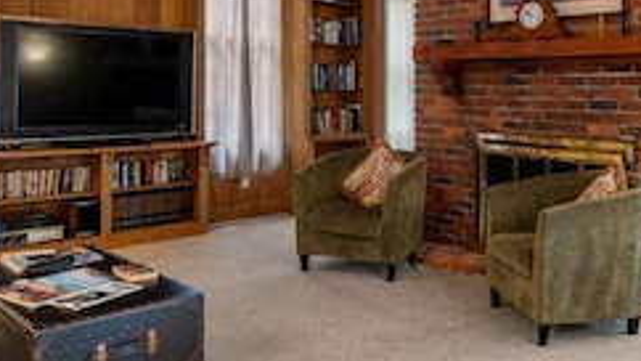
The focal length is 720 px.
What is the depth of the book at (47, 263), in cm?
255.1
